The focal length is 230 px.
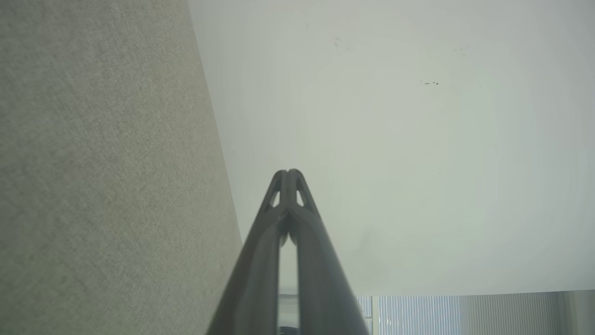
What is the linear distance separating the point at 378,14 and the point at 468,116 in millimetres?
361

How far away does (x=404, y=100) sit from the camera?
0.587 meters

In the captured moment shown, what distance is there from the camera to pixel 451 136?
62.1cm

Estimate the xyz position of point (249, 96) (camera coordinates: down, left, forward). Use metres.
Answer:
(-0.166, 0.122, 0.593)

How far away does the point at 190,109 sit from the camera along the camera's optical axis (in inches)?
10.98

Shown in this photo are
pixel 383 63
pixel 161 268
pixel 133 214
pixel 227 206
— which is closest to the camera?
pixel 133 214

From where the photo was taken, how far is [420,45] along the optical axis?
0.516m

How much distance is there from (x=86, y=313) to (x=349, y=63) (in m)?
0.589

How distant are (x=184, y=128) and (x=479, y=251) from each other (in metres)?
1.093

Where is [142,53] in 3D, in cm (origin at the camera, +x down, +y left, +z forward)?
(-9.3, 13.5, 19.4)

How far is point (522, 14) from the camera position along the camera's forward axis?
46.6 centimetres

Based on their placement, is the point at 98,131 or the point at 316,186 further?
the point at 316,186

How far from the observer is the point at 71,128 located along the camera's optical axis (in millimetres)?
133

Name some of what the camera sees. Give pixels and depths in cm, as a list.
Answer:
- pale wall (395, 140): 64.3 cm

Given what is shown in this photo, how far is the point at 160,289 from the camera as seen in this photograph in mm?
220

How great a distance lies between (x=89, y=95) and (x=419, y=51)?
23.96 inches

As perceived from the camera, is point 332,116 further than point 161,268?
Yes

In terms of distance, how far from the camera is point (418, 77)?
555 mm
